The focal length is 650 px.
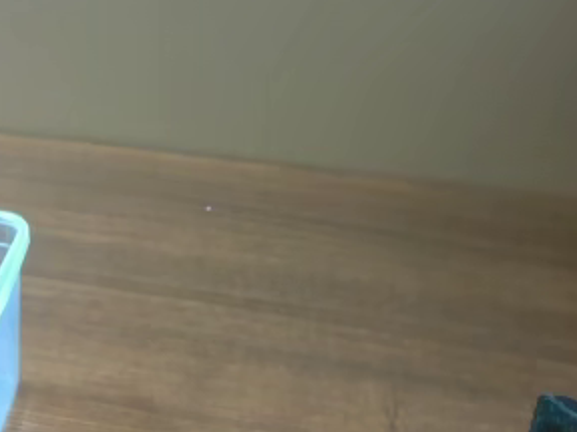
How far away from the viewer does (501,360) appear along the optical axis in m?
0.42

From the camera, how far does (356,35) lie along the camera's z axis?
0.58 meters

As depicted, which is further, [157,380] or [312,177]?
[312,177]

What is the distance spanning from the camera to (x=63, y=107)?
24.26 inches

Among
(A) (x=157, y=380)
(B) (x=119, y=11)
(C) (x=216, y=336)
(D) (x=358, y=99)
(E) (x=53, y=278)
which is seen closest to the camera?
(A) (x=157, y=380)

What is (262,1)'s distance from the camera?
56.6cm

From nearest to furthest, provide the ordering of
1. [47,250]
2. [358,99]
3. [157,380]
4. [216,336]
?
[157,380], [216,336], [47,250], [358,99]

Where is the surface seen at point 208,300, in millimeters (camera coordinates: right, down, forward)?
(-54, 56, 432)

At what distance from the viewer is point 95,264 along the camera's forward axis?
1.481ft

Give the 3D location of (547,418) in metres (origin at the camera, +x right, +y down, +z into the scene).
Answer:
(0.035, 0.028, 0.096)

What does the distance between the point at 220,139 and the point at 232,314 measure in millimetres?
250

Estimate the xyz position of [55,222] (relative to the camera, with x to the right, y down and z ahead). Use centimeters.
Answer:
(-18.2, 0.5, 49.3)

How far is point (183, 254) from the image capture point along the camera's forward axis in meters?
0.48

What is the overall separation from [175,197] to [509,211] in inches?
11.72

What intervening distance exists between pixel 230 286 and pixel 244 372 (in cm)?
8.4

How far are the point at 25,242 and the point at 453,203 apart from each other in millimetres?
413

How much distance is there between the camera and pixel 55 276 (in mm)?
430

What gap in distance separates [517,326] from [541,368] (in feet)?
0.14

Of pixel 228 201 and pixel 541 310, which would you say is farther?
pixel 228 201

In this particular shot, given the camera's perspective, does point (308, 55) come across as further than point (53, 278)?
Yes

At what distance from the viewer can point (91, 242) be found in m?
0.47

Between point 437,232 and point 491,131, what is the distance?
0.13 m

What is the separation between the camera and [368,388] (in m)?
0.38
